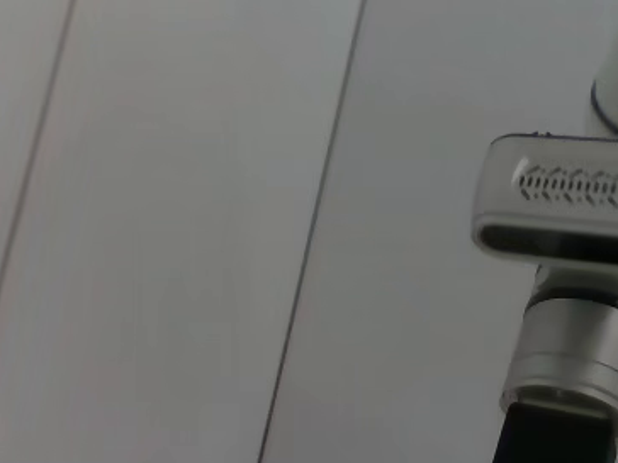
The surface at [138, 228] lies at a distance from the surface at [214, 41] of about 161 mm.
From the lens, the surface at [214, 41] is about 778 mm away.
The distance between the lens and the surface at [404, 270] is 926 mm.
